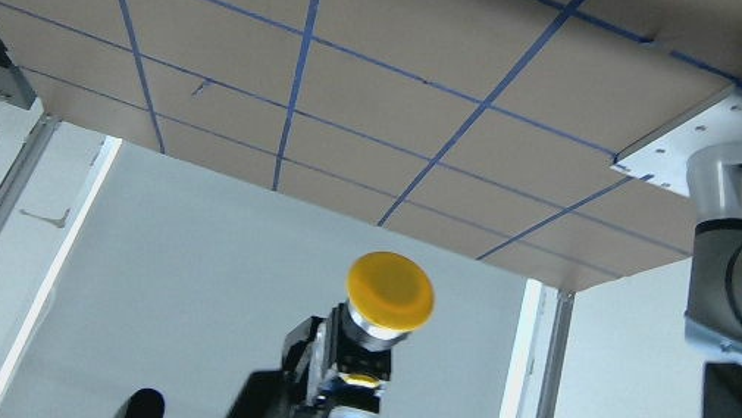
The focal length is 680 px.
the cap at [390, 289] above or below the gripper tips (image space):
above
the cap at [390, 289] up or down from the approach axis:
down
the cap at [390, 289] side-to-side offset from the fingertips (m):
left 0.037
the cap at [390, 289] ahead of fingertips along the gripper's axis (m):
0.164
